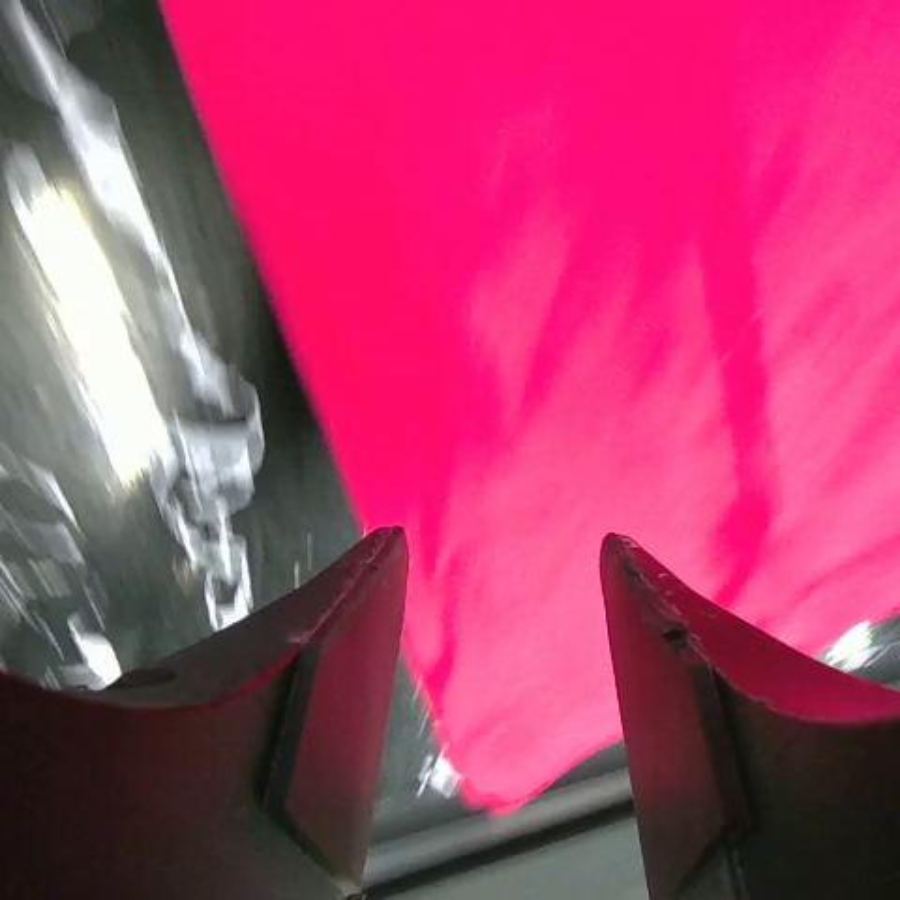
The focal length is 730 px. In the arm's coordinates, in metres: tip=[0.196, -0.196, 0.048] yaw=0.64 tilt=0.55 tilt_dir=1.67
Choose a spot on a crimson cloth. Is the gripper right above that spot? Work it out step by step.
Crimson cloth: at (666, 272)
Going straight down, the gripper lands at: (451, 464)
Offset right in the picture ≈ 0.057 m
Offset up in the picture ≈ 0.047 m
Picture right, in the arm's axes = (cos(yaw), sin(yaw)) = (cos(0.64), sin(0.64)) = (0.802, 0.597)
Picture up, in the arm's axes = (-sin(yaw), cos(yaw)) = (-0.597, 0.802)
Move = offset right · picture right + offset up · picture up = 0.057 · (0.802, 0.597) + 0.047 · (-0.597, 0.802) = (0.018, 0.072) m
New position = tip + move = (0.196, -0.196) + (0.018, 0.072) = (0.214, -0.124) m
Distance to move = √(0.018² + 0.072²) = 0.074 m
Lined up (within 0.02 m)? 0.074 ≥ 0.02, so no
